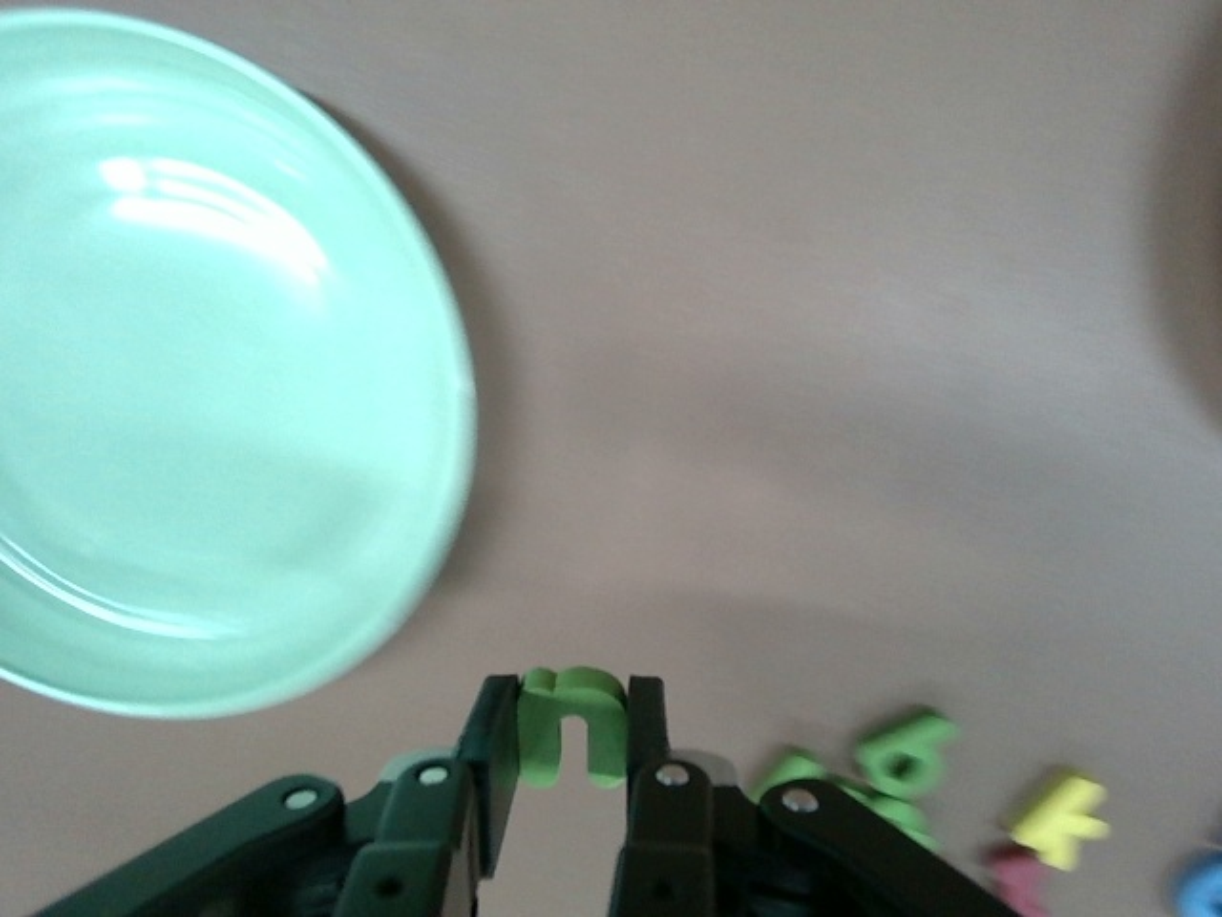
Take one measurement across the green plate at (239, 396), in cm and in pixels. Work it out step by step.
Physical size ≈ 18.6 cm
Edge pixels: (236, 58), (236, 711)
Apparent size = 711 - 58 = 653 px
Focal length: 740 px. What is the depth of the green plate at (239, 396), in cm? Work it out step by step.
Distance from the camera = focal length * physical size / apparent size = 740 * 18.6 / 653 = 21.1 cm
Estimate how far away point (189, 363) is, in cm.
23.0
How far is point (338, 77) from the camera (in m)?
0.21
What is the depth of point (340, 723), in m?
0.26
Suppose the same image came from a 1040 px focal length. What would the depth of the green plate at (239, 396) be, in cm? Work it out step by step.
Distance from the camera = focal length * physical size / apparent size = 1040 * 18.6 / 653 = 29.6 cm
